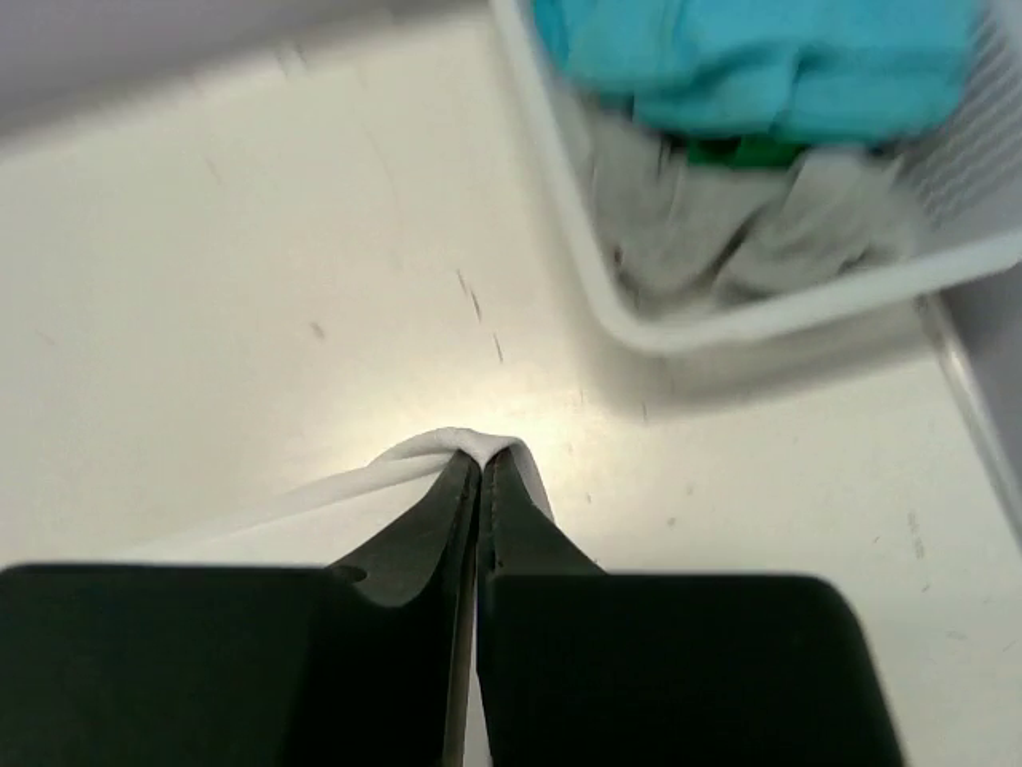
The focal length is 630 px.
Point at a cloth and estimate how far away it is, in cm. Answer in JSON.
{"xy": [792, 71], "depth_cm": 33.7}
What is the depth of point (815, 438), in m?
0.39
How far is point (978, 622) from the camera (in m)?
0.35
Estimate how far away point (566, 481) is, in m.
0.39
